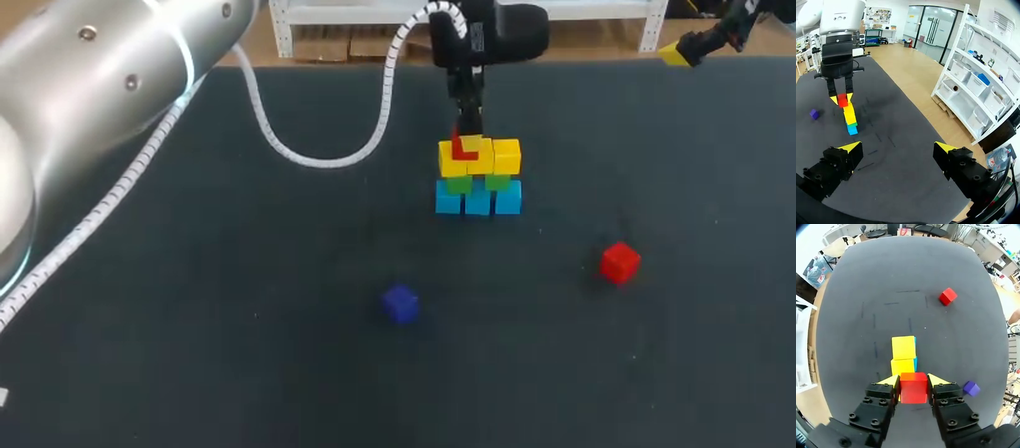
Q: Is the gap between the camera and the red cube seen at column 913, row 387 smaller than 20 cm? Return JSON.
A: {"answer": true}
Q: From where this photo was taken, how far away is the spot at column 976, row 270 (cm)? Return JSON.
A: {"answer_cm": 27}
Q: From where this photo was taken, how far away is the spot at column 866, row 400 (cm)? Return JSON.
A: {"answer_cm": 6}
